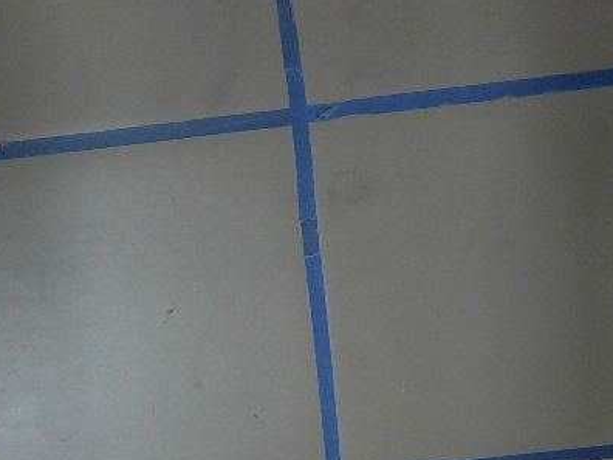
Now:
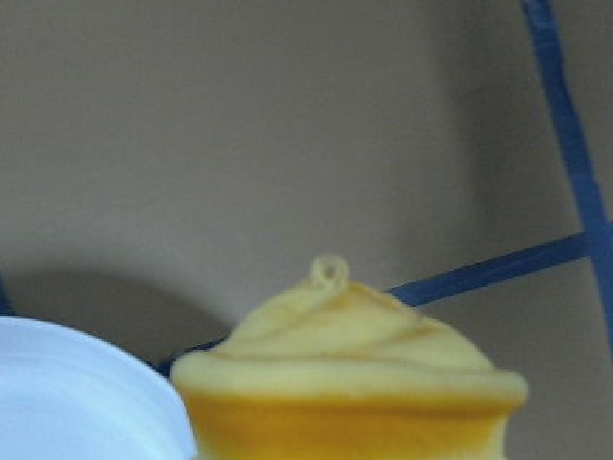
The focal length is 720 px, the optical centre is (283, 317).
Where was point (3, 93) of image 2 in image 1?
out of view
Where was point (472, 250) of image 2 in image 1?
[215, 106]
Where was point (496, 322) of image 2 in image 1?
[225, 160]
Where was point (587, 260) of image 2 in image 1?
[288, 128]
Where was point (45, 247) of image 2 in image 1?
out of view
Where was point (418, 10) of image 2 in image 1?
out of view
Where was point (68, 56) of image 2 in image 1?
out of view
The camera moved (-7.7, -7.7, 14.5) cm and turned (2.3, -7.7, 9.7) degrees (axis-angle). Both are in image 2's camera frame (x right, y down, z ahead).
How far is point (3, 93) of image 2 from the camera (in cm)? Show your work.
Match in image 1: out of view, so can't triangulate
Estimated depth ~ 29.1 cm
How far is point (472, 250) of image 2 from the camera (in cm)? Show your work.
Match in image 1: (215, 106)
Lens distortion: small
Corrected for the turn = (215, 106) rotated by (-2.3, 7.7, -9.7) degrees = (280, 144)
Disparity in x = 280 - 472 = -192 px
Pixels from centre = 280 - 283 = -3 px
Depth = (focal length * move right - pixels from centre * move ahead) / disparity = (720 * (-7.7) - (-3) * 14.5) / (-192) = (-5544 - (-43.5)) / (-192) = -5500.5 / (-192) = 28.6 cm
